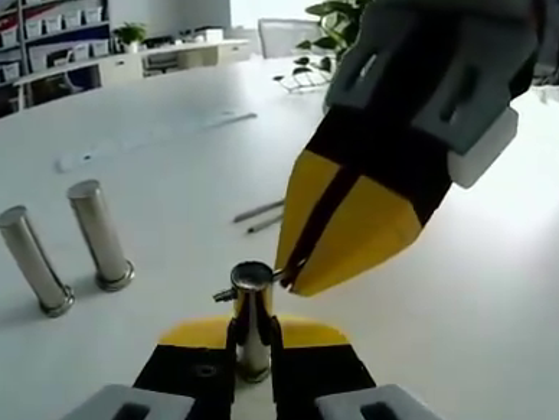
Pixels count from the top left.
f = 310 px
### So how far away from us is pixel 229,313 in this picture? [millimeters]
157 millimetres

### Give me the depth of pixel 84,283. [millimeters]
162 millimetres

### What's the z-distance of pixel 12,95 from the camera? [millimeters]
3159 millimetres

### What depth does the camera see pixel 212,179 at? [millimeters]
279 millimetres

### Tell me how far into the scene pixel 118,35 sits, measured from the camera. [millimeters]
2544 millimetres

